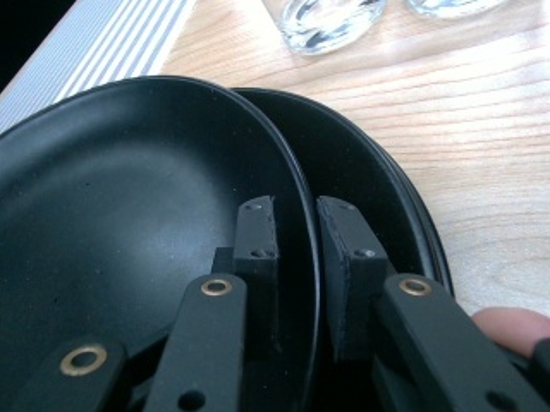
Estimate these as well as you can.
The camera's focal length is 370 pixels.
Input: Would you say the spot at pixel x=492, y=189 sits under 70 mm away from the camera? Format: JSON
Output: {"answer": false}
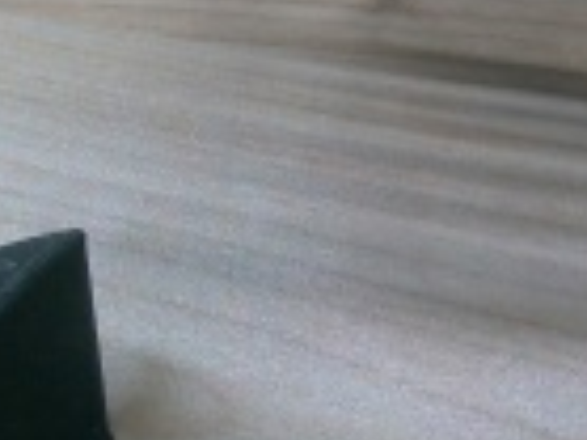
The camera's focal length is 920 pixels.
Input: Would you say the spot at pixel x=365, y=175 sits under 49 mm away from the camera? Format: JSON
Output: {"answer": false}
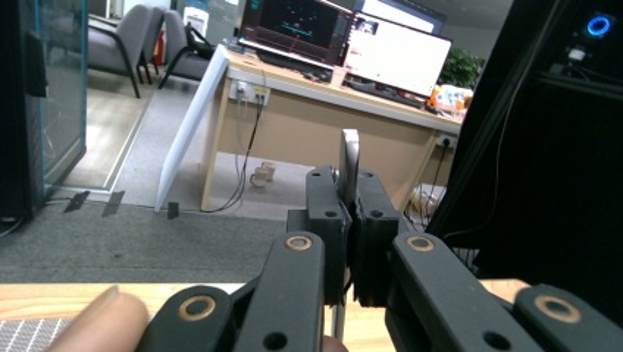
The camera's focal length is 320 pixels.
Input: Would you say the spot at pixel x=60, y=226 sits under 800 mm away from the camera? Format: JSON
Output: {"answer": false}
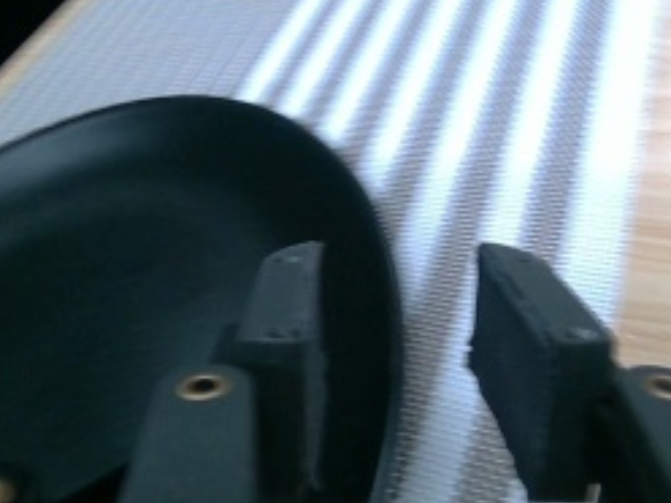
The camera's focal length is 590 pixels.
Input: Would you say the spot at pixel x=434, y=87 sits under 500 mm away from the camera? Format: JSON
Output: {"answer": true}
